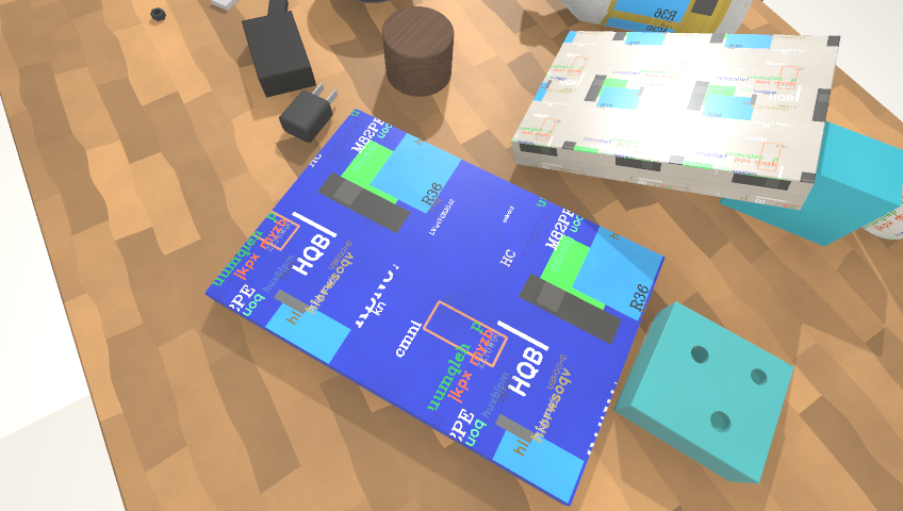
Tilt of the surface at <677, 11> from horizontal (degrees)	76
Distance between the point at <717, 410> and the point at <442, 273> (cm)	18
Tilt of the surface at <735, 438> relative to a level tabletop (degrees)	0
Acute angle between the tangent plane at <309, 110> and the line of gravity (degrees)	89
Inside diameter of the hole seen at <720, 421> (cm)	1
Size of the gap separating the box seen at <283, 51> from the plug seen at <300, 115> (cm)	1
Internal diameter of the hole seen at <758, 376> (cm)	1
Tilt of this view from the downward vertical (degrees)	24
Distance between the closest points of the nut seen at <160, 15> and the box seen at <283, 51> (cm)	8
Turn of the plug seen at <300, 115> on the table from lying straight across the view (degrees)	62
